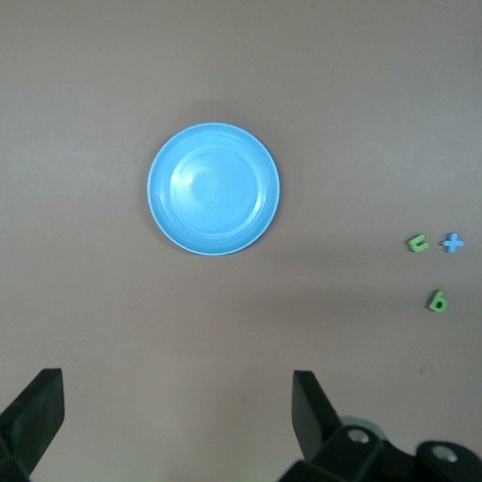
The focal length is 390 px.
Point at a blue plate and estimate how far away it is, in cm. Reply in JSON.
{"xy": [213, 181], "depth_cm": 60.9}
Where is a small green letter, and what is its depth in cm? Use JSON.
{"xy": [436, 303], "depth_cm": 62.7}
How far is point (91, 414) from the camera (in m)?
0.664
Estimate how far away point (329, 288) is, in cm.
63.0
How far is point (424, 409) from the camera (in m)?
0.651
